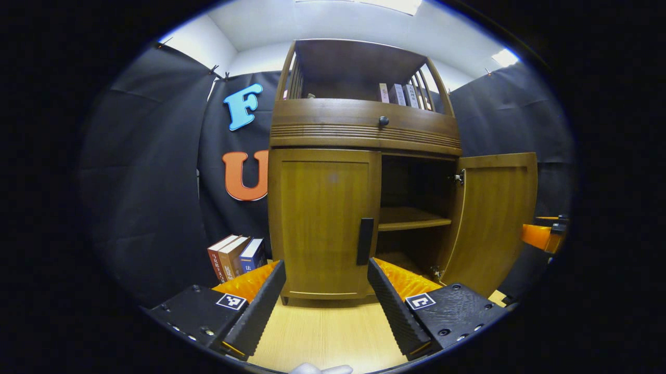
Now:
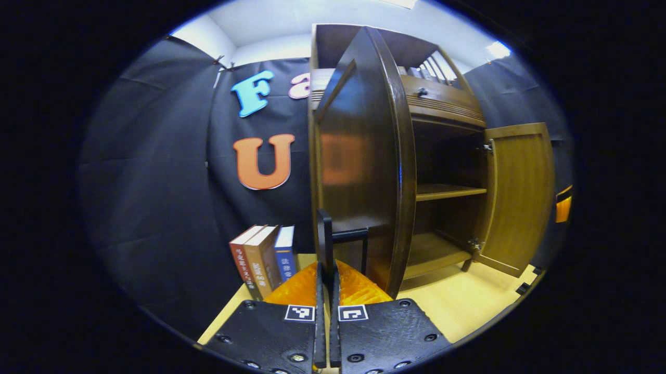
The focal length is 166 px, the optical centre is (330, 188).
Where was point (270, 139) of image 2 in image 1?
[255, 154]
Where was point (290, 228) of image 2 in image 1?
[259, 241]
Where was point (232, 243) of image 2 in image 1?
[209, 249]
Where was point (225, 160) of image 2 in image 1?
[214, 171]
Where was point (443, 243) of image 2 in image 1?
[408, 264]
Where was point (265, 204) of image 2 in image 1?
[248, 214]
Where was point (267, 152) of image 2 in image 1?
[252, 167]
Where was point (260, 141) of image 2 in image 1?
[246, 155]
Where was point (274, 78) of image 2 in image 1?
[263, 92]
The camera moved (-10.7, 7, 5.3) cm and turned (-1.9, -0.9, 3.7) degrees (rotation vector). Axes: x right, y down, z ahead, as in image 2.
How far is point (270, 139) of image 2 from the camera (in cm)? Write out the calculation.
In image 1: (255, 154)
Lens distortion: too large to triangulate
Depth ≈ 76.0 cm
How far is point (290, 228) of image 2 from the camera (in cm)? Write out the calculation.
In image 1: (259, 241)
Lens distortion: too large to triangulate
Depth ≈ 45.3 cm
